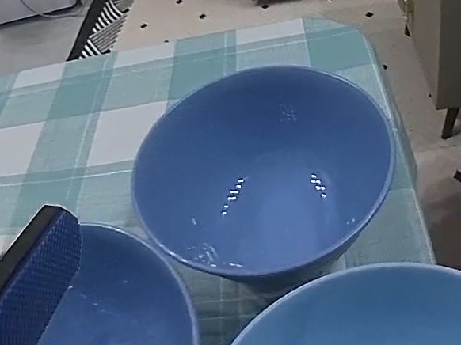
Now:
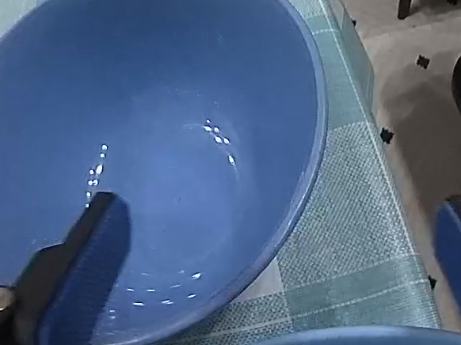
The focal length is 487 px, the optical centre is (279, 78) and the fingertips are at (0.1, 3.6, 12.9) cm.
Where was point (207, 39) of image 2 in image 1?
[315, 124]
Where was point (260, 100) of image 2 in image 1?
[346, 163]
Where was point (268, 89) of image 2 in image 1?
[354, 157]
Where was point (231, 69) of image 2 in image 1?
[329, 143]
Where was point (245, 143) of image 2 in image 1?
[334, 187]
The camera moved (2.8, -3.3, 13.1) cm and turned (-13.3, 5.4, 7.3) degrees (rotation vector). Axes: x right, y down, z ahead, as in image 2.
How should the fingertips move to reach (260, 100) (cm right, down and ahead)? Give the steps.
Same point in image 1: (346, 163)
Lens distortion: too large to triangulate
Depth ≈ 20.3 cm
Right of the camera = (x − centre x) × depth ÷ focal length = (260 − 279) × 20.3 ÷ 487 = -0.8 cm
Down from the camera = (y − centre y) × depth ÷ focal length = (100 − 78) × 20.3 ÷ 487 = 0.9 cm
Offset = (right, down, depth) − fingertips = (-0.8, 0.9, 20.3) − (0.1, 3.6, 12.9) = (-0.9, -2.7, 7.4) cm
Between the fingers? no
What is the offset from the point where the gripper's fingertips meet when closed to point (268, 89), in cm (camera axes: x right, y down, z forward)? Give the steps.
Same point in image 1: (354, 157)
Lens distortion: small
Without the rotation = (354, 157) rotated by (13.3, -5.4, -7.3) degrees = (309, 36)
Shift in y = 36 − 89 = -53 px
Pixels from centre = 36 − 78 = -42 px
Depth = (focal length × move down − pixels from centre × move ahead) ÷ shift = (487 × (-3.3) − (-42) × 13.1) ÷ (-53) = (-1607.1 − (-550.2)) ÷ (-53) = -1056.9 ÷ (-53) = 19.9 cm
Right of the camera = (x − centre x) × depth ÷ focal length = (268 − 279) × 19.9 ÷ 487 = -0.4 cm
Down from the camera = (y − centre y) × depth ÷ focal length = (89 − 78) × 19.9 ÷ 487 = 0.4 cm
Offset = (right, down, depth) − fingertips = (-0.4, 0.4, 19.9) − (0.1, 3.6, 12.9) = (-0.5, -3.2, 7.0) cm
Between the fingers? no
